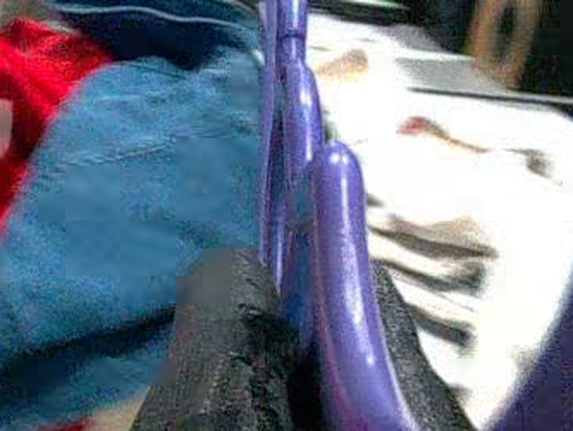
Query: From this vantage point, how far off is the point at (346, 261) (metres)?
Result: 0.07 metres
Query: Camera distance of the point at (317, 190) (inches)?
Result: 3 inches
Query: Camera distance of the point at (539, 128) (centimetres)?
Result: 94 centimetres
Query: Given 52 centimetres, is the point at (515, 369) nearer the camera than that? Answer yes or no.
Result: yes
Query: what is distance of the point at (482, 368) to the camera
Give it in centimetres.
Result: 42 centimetres
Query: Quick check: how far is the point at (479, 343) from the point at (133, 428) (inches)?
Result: 16 inches
